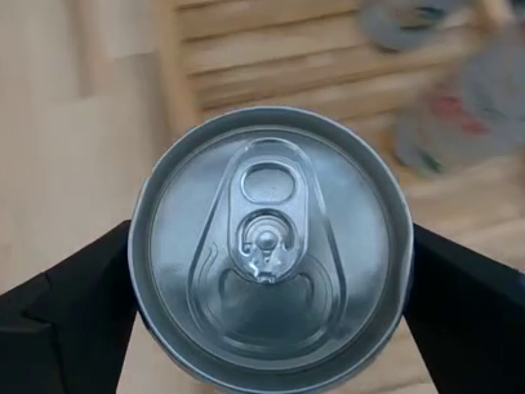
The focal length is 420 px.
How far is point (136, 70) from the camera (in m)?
0.301
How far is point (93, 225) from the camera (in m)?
0.275
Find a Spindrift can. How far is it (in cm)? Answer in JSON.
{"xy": [270, 238], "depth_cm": 8.4}
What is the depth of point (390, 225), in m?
0.087
